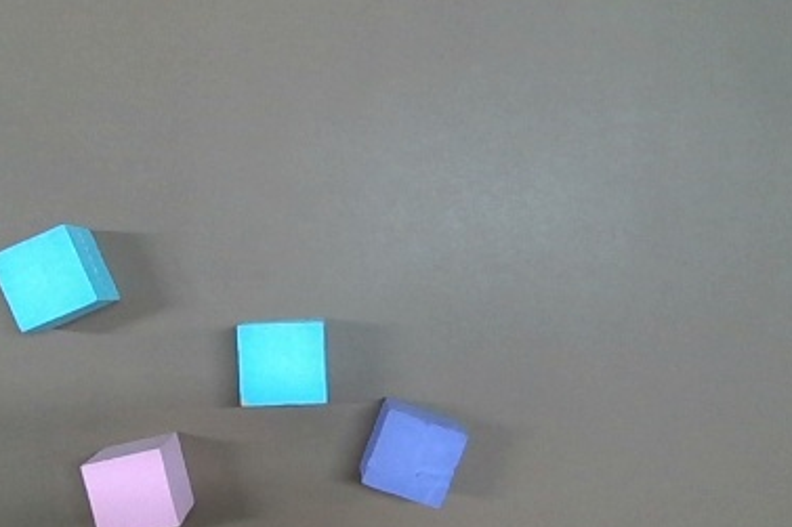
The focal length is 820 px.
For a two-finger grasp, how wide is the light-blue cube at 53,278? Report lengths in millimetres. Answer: Approximately 72 millimetres
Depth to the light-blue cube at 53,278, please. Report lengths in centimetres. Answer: Approximately 57.0 centimetres
